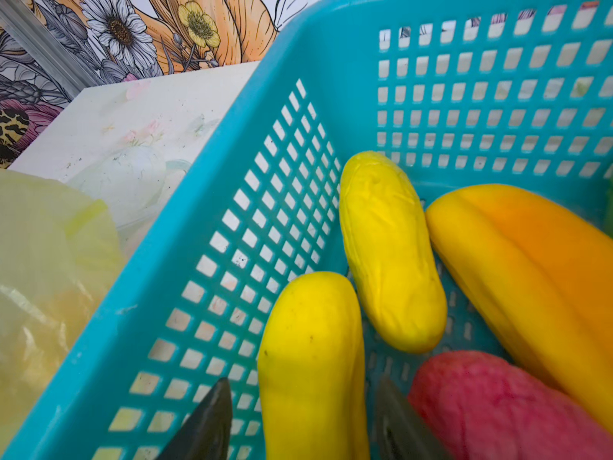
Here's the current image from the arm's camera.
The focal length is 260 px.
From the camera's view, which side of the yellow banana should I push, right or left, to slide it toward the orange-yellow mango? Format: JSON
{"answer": "left"}
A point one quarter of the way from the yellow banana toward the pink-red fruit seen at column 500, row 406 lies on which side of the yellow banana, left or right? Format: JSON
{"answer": "right"}
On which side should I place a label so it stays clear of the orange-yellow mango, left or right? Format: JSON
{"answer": "left"}
